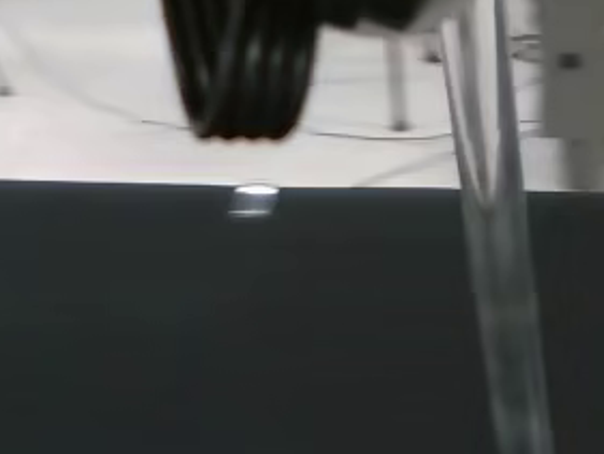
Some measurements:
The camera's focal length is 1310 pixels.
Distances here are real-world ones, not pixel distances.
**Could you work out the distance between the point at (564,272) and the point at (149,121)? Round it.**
210cm

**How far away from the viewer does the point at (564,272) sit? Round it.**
75cm

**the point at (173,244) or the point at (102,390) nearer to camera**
the point at (102,390)

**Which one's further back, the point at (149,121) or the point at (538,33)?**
the point at (149,121)

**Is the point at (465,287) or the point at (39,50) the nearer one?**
the point at (465,287)

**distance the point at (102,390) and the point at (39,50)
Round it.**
260cm

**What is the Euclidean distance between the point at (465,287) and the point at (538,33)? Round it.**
153cm

